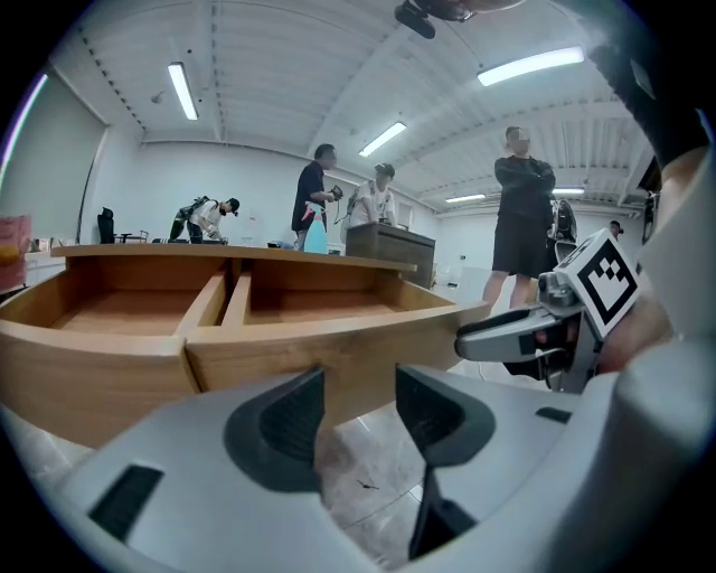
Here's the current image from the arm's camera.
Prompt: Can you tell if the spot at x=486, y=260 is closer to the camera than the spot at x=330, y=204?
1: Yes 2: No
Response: 2

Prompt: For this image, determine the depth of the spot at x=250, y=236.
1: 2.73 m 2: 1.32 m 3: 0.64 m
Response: 1

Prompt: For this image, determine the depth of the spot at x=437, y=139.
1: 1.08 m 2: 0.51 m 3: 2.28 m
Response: 3

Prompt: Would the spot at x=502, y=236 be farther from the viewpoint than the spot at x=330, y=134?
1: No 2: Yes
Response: 1

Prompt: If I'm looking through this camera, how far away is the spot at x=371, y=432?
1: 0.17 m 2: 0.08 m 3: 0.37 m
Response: 3

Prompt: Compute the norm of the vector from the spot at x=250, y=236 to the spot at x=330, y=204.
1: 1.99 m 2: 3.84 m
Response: 1

